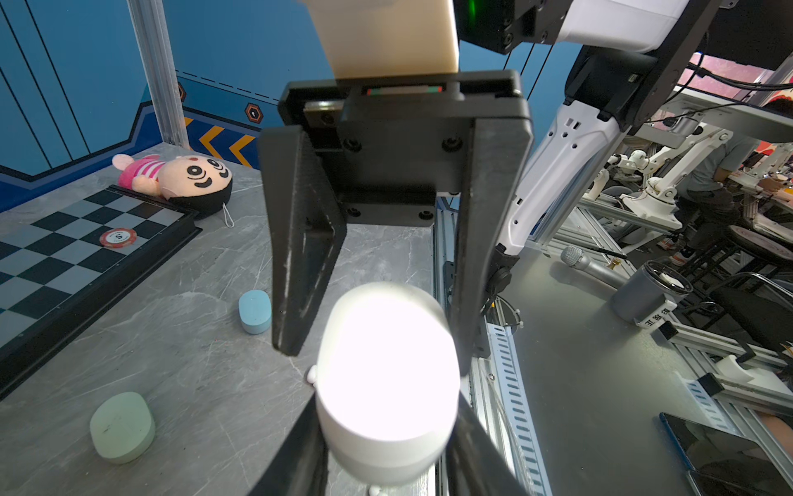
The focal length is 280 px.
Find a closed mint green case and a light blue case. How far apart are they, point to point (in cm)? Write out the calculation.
Closed mint green case: at (122, 426), depth: about 26.2 cm
Light blue case: at (255, 311), depth: about 38.4 cm
Gap in the image plane: about 10.1 cm
Depth gap = 38.4 - 26.2 = 12.2 cm
Total distance = sqrt(gap in the image plane^2 + depth gap^2) = sqrt(10.1^2 + 12.2^2) = 15.8 cm
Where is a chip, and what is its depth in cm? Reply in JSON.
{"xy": [118, 238], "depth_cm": 40.1}
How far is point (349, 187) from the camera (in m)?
0.147
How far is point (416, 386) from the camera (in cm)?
7.0
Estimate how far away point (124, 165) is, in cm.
48.5
